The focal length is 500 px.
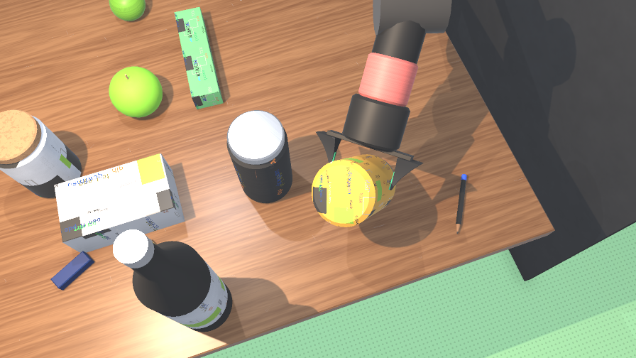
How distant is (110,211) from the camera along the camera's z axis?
0.693m

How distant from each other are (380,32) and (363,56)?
255mm

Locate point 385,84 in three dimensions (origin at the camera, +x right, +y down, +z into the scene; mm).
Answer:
(83, -116, 612)

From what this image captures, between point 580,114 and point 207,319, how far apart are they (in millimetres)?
795

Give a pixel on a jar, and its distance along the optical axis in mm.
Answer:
[35, 154], 668 mm

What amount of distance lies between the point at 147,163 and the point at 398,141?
360mm

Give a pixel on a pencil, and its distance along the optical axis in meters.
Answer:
[461,202], 0.754 meters

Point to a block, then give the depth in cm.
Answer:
(72, 270), 70.8 cm

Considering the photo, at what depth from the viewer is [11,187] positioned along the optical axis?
776mm

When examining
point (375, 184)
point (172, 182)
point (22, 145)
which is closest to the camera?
point (375, 184)

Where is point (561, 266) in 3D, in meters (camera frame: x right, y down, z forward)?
(0.696, 0.251, 1.431)

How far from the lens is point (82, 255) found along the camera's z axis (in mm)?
717

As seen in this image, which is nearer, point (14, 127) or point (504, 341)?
point (14, 127)

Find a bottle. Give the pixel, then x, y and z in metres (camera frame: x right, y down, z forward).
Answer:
[174, 281], at (-0.142, 0.102, 0.495)

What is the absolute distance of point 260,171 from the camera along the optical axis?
64.9 centimetres

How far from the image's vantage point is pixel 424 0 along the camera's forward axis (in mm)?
584

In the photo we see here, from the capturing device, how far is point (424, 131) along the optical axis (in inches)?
31.90

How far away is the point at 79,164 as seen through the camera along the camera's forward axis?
2.553 feet

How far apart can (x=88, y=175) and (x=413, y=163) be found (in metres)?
0.456

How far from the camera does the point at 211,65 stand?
0.818 m

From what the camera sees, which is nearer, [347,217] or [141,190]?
[347,217]
